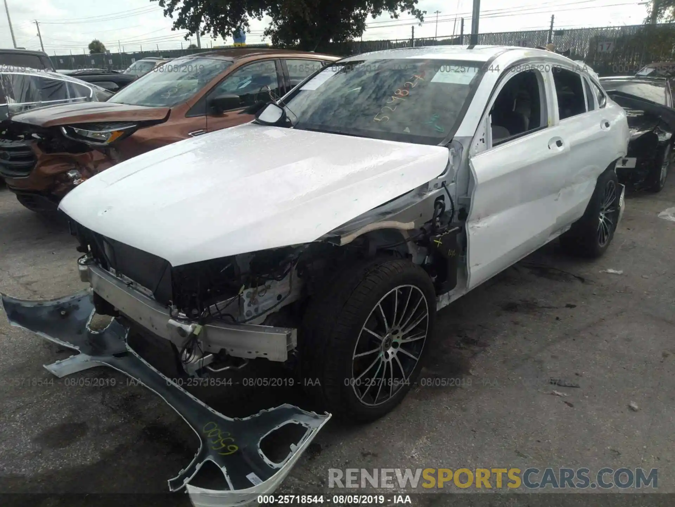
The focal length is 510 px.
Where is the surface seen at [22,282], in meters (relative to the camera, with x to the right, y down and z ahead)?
(-2.73, 0.25, 4.39)

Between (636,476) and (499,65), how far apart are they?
2.49 metres

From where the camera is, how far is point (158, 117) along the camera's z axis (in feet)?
16.5

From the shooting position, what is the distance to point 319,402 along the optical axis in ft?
8.04

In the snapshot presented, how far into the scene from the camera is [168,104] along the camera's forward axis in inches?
209

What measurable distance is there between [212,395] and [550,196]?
8.78ft

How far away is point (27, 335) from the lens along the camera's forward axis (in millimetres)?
3539

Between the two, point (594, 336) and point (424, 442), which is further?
point (594, 336)

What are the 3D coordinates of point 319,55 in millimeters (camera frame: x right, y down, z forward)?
(-231, -2578, 6613)

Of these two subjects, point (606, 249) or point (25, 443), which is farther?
point (606, 249)

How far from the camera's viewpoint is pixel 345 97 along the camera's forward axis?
3568mm

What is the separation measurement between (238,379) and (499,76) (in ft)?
8.22

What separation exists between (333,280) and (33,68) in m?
7.97

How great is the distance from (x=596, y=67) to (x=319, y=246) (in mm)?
18112

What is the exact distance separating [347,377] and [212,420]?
66cm

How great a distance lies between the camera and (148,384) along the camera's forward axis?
262 centimetres

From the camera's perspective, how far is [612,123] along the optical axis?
456 cm

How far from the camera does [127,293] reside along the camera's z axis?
8.01ft

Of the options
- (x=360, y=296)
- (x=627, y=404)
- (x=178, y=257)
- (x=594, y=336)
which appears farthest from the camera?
(x=594, y=336)

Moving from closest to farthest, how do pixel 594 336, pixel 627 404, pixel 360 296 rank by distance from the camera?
pixel 360 296 < pixel 627 404 < pixel 594 336

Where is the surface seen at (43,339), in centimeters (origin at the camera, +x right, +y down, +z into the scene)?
(-204, 59, 351)

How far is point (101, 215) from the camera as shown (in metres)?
2.44

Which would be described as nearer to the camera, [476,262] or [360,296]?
[360,296]
